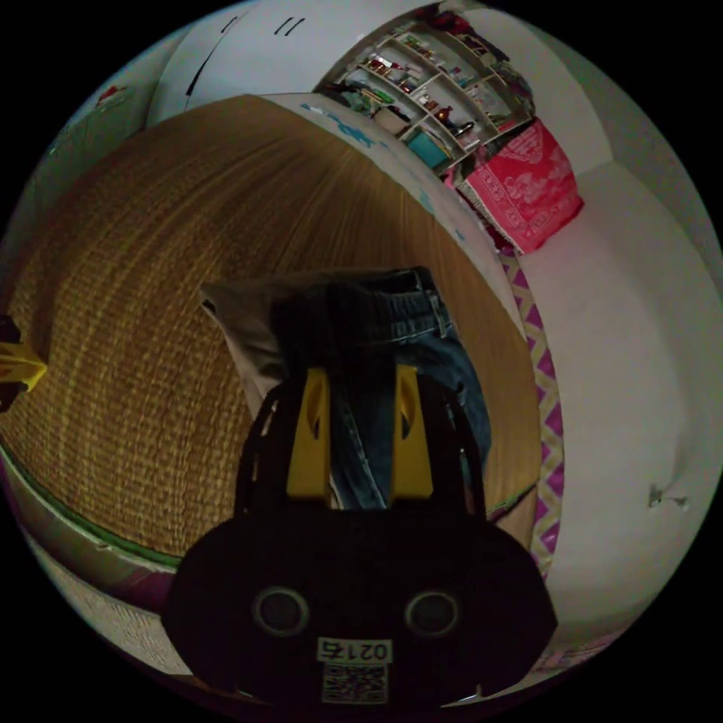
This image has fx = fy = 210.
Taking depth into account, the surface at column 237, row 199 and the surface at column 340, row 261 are 15 cm apart.
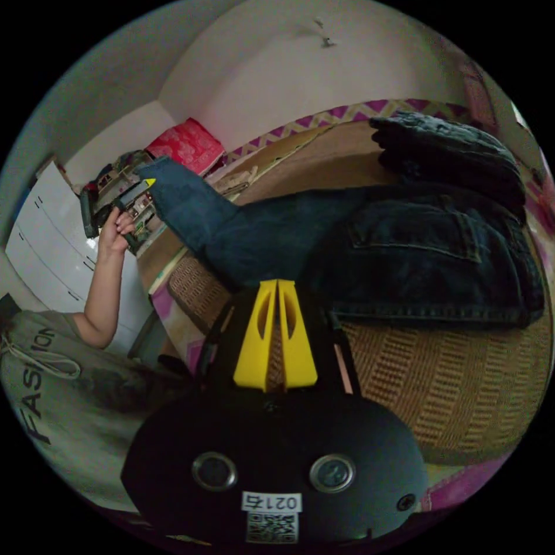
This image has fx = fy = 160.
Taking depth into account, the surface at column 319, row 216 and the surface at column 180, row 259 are 56 cm apart.
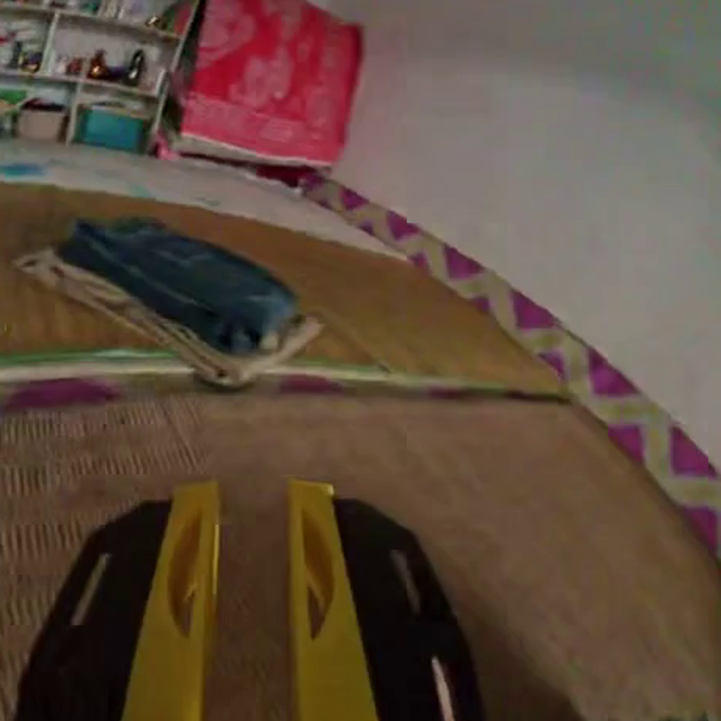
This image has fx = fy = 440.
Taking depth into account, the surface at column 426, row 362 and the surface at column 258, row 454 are 65 cm apart.
